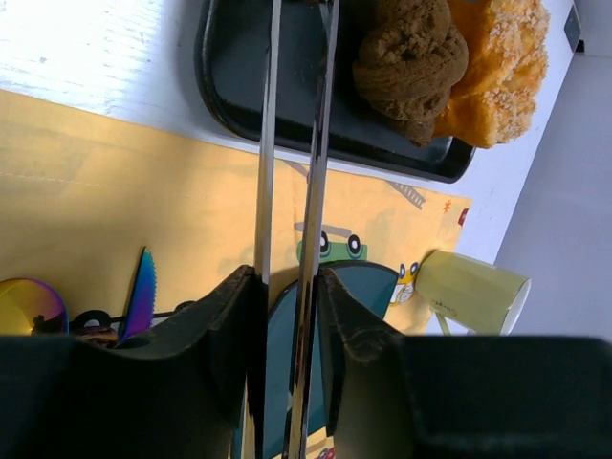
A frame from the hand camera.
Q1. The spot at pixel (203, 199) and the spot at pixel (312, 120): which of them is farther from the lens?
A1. The spot at pixel (312, 120).

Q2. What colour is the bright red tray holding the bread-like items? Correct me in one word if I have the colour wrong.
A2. Black

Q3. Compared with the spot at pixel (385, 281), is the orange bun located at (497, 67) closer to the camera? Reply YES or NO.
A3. YES.

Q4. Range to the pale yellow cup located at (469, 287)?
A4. 16.5 in.

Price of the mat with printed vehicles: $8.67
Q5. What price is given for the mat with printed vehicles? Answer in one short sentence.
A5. The mat is priced at $8.67.

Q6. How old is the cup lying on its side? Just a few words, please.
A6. Can't tell from the photo.

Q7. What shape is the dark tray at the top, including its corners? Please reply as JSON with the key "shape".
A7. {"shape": "rounded rectangle"}

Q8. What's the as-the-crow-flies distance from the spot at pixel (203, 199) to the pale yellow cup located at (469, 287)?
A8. 13.1 in.

